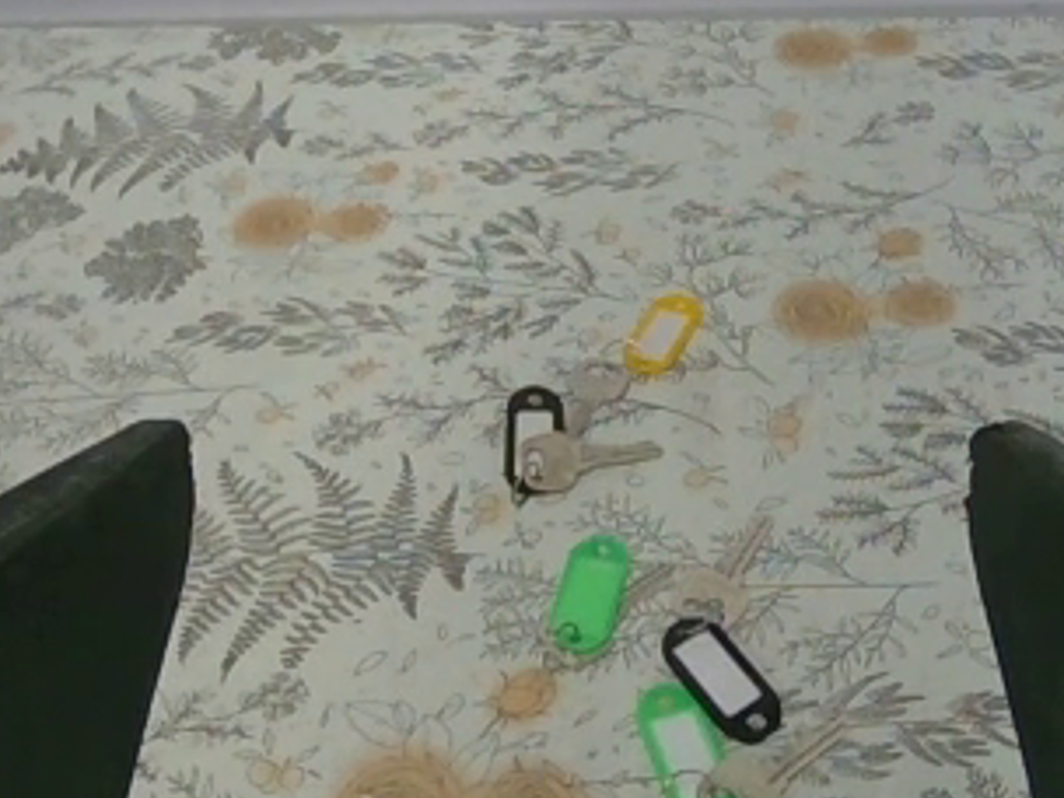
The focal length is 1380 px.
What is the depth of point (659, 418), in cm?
53.2
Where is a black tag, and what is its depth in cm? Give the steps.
Location: (705, 663)
Opposite edges: (675, 623), (768, 736)
Size in the image = √((768 - 675)² + (736 - 623)²) = 146 px
True size ≈ 4.6 cm
Depth = focal length × true size / size in the image = 1380 × 4.6 / 146 = 43.5 cm
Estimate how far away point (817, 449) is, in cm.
51.2
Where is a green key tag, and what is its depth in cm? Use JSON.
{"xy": [582, 621], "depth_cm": 46.2}
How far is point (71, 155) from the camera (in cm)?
70.7
